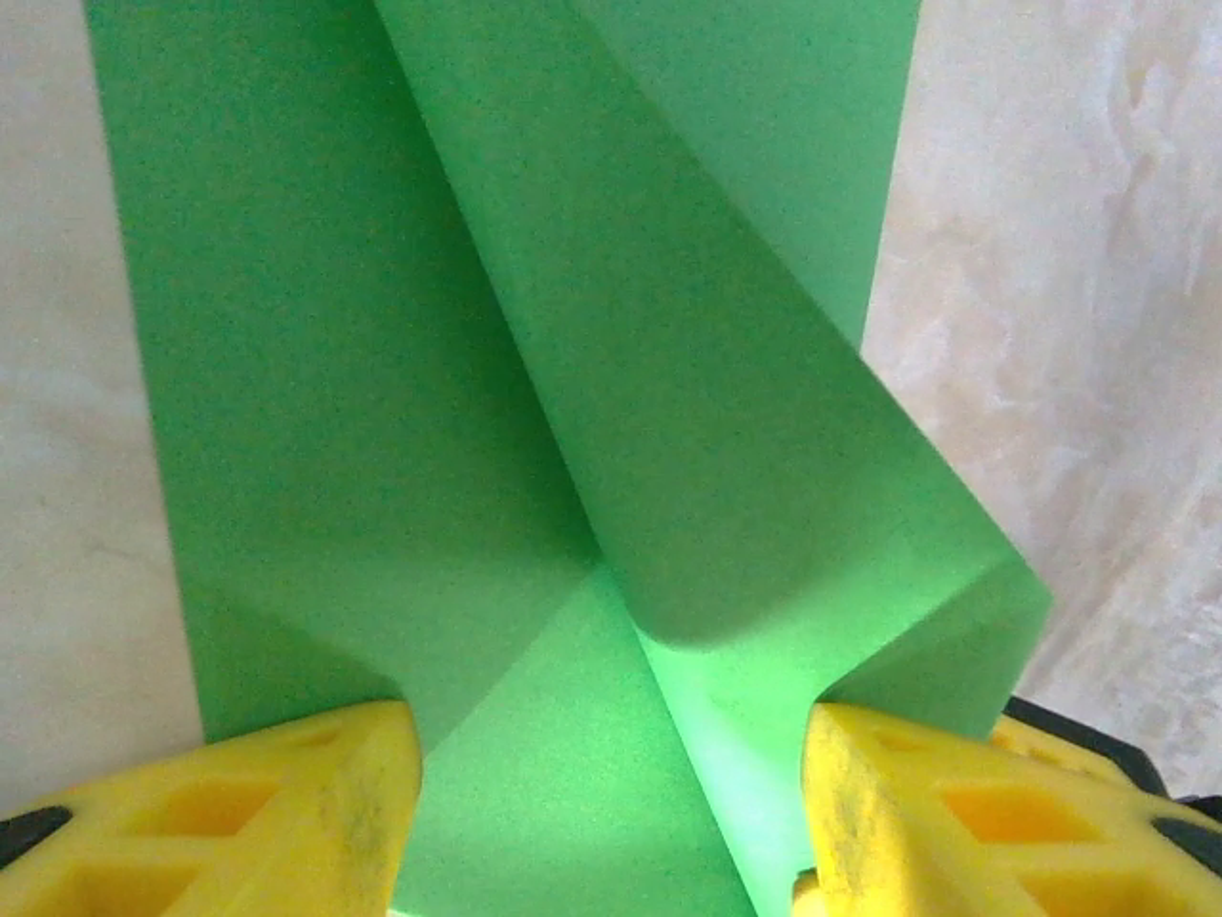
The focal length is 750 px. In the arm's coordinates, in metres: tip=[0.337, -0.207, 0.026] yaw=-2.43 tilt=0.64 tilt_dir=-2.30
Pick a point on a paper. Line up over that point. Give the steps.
Paper: at (480, 383)
Going straight down, the gripper lands at: (560, 697)
Gap right in the image ≈ -0.008 m
Gap up in the image ≈ 0.045 m
Image right, in the arm's axes = (cos(yaw), sin(yaw)) = (cos(-2.43), sin(-2.43)) = (-0.757, -0.653)
Image up, in the arm's axes = (-sin(yaw), cos(yaw)) = (0.653, -0.757)
Move = gap right * image right + gap up * image up = -0.008 * (-0.757, -0.653) + 0.045 * (0.653, -0.757) = (0.035, -0.029) m
Target = tip + move = (0.337, -0.207) + (0.035, -0.029) = (0.372, -0.236) m
Length of the move = sqrt(0.035^2 + (-0.029)^2) = 0.045 m
Lined up before moving (within 0.02 m)? 0.045 >= 0.02, so no
